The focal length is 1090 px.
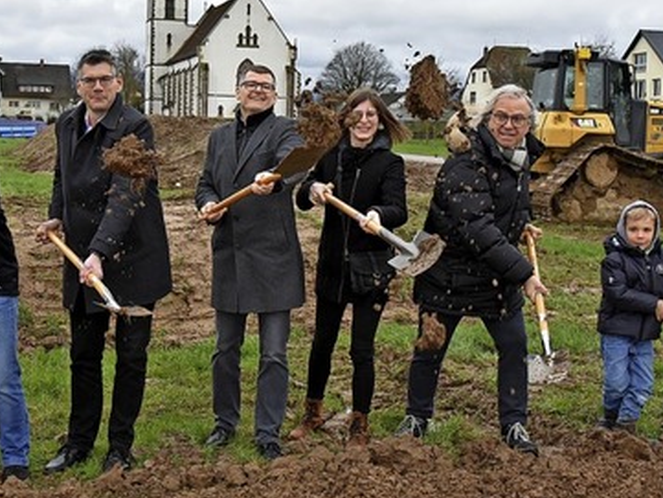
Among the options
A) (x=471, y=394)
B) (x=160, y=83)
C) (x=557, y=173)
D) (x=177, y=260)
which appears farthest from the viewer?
(x=160, y=83)

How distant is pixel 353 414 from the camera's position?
6.18 metres

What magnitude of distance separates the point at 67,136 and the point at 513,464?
2749 mm

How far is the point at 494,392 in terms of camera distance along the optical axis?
7.52m

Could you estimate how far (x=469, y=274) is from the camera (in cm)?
587

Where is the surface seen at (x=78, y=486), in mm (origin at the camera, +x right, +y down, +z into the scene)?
(-1159, 1084, 4953)

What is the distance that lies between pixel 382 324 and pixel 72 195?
4659 millimetres

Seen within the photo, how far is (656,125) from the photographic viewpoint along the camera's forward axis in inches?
774

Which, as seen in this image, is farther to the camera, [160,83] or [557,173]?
[160,83]

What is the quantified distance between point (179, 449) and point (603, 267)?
8.88 feet

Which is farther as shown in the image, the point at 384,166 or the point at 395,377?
the point at 395,377

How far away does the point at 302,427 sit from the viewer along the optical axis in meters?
6.40

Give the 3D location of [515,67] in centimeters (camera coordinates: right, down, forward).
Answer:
(756, -752, 4559)

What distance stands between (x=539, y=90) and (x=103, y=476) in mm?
15079

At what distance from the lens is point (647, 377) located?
21.4ft

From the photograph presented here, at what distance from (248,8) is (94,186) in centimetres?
6334

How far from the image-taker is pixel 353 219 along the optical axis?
5889mm

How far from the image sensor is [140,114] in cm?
558

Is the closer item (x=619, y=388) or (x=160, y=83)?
(x=619, y=388)

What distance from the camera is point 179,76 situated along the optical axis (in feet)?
228

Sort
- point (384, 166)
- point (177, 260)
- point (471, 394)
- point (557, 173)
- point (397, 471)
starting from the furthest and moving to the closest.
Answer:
point (557, 173)
point (177, 260)
point (471, 394)
point (384, 166)
point (397, 471)

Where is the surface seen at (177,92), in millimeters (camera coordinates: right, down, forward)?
(-9924, -10057, 69626)

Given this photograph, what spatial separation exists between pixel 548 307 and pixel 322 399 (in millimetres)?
4660
